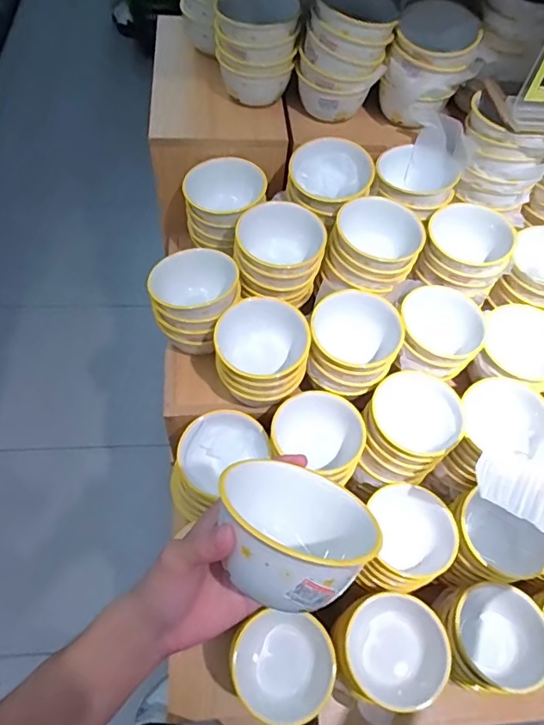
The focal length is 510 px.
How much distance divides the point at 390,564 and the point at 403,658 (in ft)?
0.348

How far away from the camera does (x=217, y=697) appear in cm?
68.3

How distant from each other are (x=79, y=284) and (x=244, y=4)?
61.02 inches

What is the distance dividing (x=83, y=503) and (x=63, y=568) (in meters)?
0.201

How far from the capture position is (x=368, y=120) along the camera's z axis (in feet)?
2.545

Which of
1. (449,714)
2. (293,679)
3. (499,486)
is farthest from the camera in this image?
(449,714)

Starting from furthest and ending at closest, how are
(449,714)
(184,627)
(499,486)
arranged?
(449,714) → (499,486) → (184,627)

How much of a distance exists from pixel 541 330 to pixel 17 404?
1.768 m

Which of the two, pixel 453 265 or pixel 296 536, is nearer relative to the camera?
pixel 296 536

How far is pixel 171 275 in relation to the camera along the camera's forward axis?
683 millimetres

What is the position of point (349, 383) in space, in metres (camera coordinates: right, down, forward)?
(0.103, 0.028, 0.670)

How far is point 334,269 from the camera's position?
27.21 inches

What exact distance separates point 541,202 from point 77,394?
65.47 inches

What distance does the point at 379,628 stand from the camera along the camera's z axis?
63.1 centimetres

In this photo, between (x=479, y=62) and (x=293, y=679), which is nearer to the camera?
(x=293, y=679)

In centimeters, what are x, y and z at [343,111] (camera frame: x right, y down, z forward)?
(10.5, -37.2, 75.0)

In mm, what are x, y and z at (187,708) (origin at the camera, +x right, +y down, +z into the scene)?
(-113, 459, 672)

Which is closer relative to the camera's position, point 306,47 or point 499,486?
point 499,486

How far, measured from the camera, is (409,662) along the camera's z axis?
0.612m

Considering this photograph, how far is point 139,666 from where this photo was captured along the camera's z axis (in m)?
0.363

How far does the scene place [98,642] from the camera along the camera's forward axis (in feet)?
1.182

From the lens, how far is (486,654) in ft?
2.102

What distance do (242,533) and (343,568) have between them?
66mm
